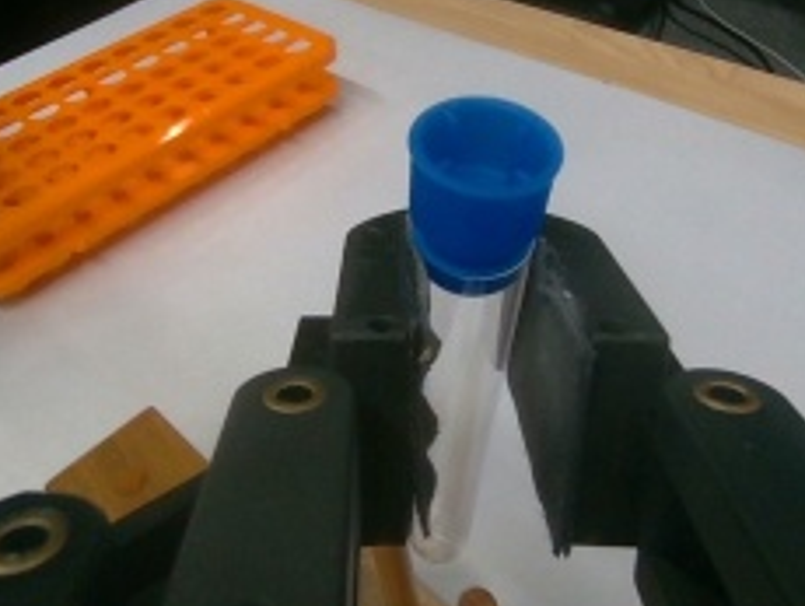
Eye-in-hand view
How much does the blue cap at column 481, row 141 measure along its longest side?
roughly 2 centimeters
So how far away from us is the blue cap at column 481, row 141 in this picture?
roughly 8 centimeters
